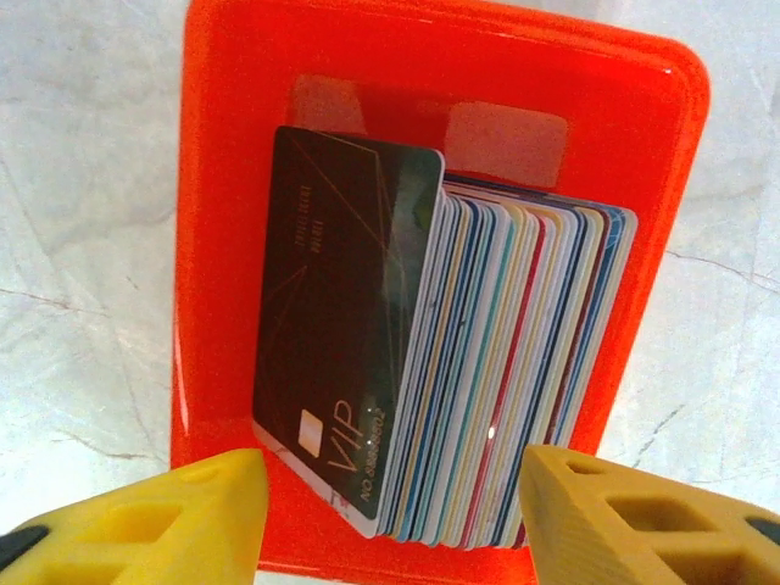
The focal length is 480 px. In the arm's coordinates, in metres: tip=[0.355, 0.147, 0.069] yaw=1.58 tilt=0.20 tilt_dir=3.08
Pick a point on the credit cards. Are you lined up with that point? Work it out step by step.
Credit cards: pixel (488, 367)
Spot straight below the gripper: (390, 435)
Error right in the picture: about 0.022 m
Error up in the picture: about 0.015 m
Picture right, in the arm's axes = (cos(yaw), sin(yaw)) = (cos(1.58), sin(1.58)) = (-0.009, 1.000)
Picture up, in the arm's axes = (-sin(yaw), cos(yaw)) = (-1.000, -0.009)
Move = error right * picture right + error up * picture up = 0.022 * (-0.009, 1.000) + 0.015 * (-1.000, -0.009) = (-0.015, 0.022) m
New position = tip + move = (0.355, 0.147) + (-0.015, 0.022) = (0.340, 0.169) m
Length of the move = sqrt((-0.015)^2 + 0.022^2) = 0.027 m
Lined up (within 0.02 m)? 0.027 >= 0.02, so no
